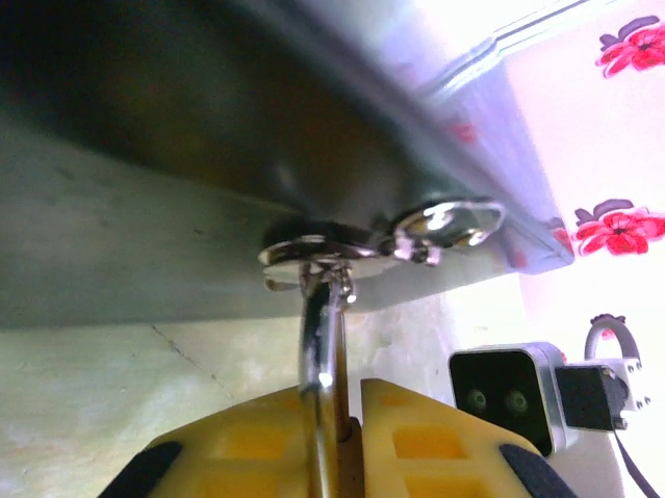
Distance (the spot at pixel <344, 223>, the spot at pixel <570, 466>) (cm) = 15
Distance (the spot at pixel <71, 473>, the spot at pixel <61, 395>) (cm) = 2
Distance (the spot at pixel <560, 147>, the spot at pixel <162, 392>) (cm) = 70
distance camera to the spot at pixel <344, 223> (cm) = 6
